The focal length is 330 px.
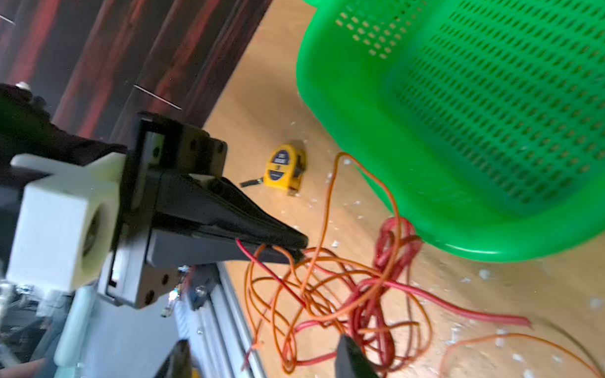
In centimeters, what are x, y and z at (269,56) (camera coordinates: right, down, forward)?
(-6.2, -22.6, 58.7)

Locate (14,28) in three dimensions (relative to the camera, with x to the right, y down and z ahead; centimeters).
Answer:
(-53.2, -27.5, 52.5)

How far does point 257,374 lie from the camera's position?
383mm

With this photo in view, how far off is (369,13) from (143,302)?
30.5 centimetres

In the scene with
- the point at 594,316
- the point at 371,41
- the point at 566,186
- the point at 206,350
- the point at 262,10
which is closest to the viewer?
the point at 594,316

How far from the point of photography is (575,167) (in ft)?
0.787

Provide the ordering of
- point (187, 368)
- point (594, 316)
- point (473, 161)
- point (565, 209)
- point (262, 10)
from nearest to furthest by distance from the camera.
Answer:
point (187, 368)
point (565, 209)
point (594, 316)
point (473, 161)
point (262, 10)

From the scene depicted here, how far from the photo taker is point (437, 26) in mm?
340

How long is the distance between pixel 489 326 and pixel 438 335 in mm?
35

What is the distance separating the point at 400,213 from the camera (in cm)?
20.5

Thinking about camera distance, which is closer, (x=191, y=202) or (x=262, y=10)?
(x=191, y=202)

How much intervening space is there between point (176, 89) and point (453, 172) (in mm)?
642

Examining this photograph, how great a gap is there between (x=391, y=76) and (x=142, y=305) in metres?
0.308

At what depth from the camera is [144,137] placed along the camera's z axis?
0.556 ft

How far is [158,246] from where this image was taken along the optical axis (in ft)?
0.538

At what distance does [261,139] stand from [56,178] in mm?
424

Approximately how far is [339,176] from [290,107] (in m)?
0.158

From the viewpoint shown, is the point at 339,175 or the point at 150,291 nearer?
the point at 150,291

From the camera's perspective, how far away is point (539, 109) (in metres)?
0.262

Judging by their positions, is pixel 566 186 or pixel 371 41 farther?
pixel 371 41

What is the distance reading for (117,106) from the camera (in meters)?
0.681

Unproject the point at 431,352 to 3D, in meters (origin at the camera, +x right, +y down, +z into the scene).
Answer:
(0.093, 0.112, 0.271)

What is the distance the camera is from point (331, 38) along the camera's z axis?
0.322 metres
